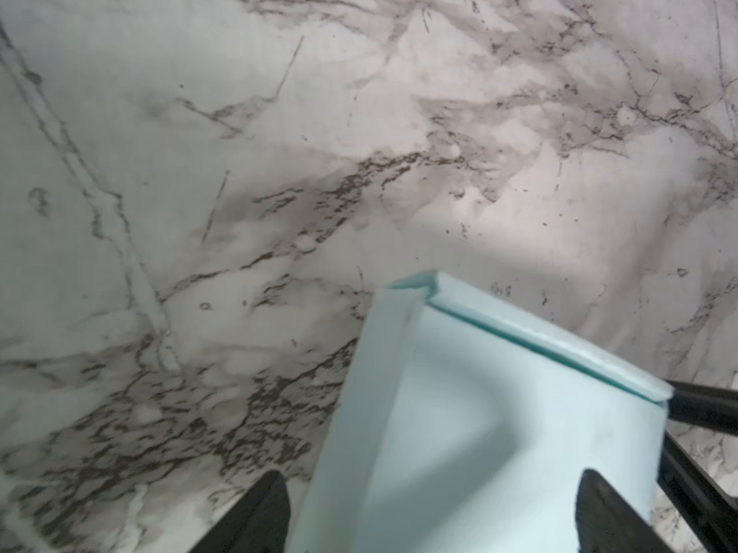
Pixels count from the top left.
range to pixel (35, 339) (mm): 109
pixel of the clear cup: Clear cup not found
